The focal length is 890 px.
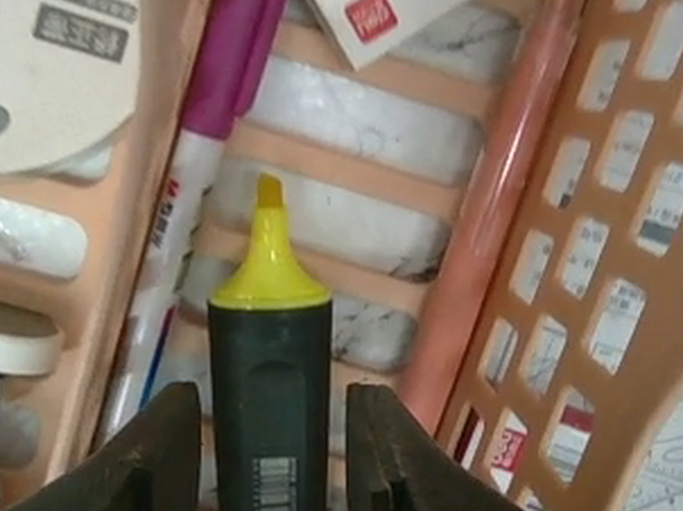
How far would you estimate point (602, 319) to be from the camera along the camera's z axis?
0.160 metres

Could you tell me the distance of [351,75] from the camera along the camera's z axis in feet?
0.651

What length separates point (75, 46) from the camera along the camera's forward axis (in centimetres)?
17.7

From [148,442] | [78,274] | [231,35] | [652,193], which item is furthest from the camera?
[78,274]

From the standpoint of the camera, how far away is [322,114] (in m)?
0.200

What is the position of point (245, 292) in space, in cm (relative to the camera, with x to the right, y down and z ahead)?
(-2.1, 0.8, 19.1)

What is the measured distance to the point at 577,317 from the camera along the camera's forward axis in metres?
0.161

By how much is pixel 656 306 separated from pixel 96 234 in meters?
0.121

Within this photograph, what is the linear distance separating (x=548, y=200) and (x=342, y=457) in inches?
3.15

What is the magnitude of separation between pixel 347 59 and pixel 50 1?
0.059m

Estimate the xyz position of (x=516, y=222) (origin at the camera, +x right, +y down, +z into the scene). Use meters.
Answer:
(0.039, -0.007, 0.201)

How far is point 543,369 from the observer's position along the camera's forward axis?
171mm

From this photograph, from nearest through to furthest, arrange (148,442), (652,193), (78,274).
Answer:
(148,442)
(652,193)
(78,274)

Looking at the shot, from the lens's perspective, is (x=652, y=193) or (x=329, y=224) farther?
(x=329, y=224)

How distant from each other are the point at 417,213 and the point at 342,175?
0.020m

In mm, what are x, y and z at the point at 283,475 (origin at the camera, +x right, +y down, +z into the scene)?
(-13, 50, 201)

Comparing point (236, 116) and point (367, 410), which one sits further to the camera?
point (236, 116)

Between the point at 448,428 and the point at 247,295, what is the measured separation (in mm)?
56

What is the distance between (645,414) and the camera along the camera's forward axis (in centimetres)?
13.1

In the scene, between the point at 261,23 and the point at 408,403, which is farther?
the point at 408,403

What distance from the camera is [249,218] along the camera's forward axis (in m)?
0.202

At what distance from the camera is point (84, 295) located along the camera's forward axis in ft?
0.662

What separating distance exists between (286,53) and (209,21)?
2.1 centimetres
